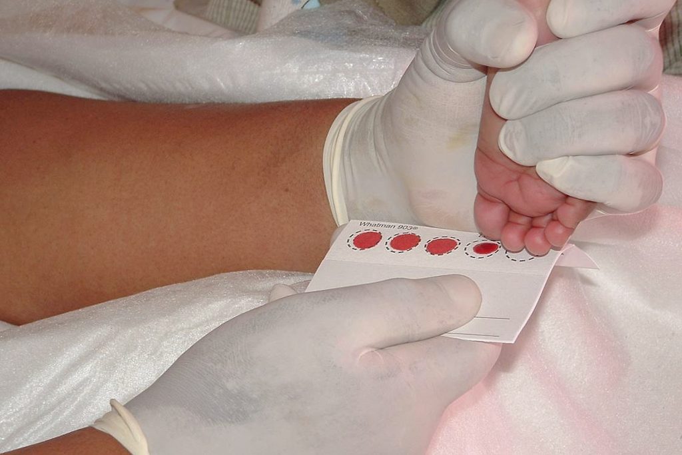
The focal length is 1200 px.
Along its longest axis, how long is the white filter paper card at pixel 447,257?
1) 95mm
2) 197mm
1
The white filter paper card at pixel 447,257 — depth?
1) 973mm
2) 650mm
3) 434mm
3
